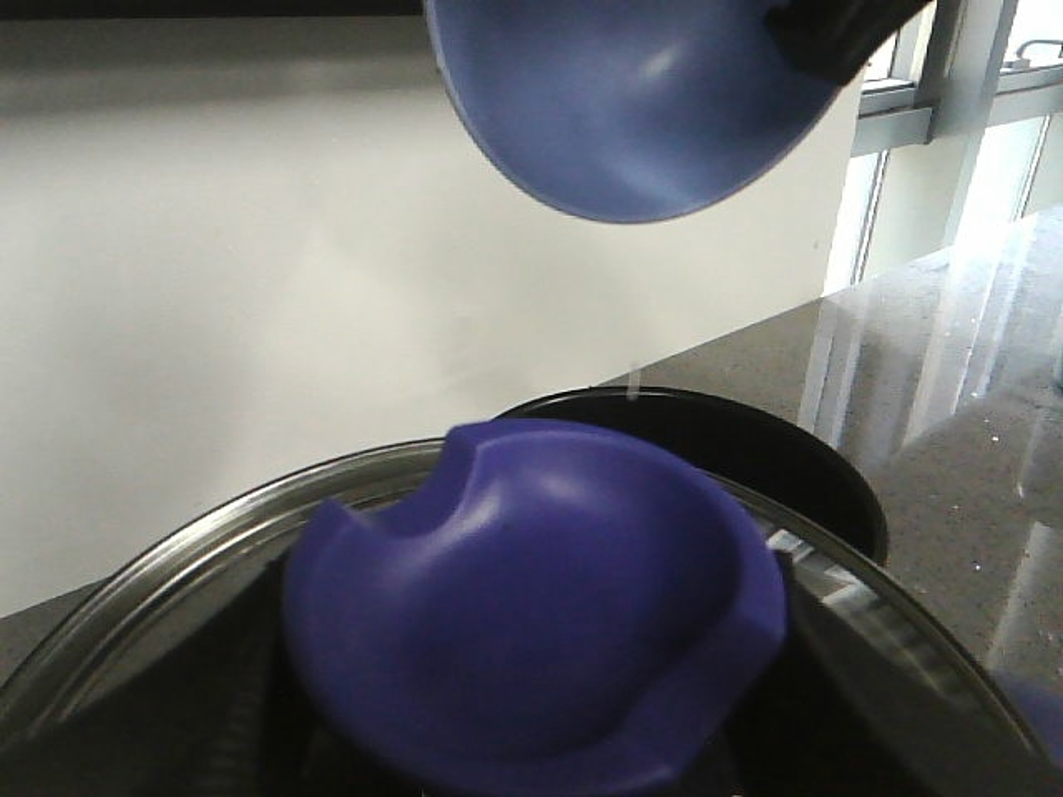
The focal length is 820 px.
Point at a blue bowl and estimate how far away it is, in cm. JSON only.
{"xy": [633, 108], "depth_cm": 29.4}
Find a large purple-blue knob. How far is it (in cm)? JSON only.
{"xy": [543, 626], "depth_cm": 10.4}
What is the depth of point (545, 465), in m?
0.117
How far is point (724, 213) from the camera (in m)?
0.713
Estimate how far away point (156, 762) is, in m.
0.075
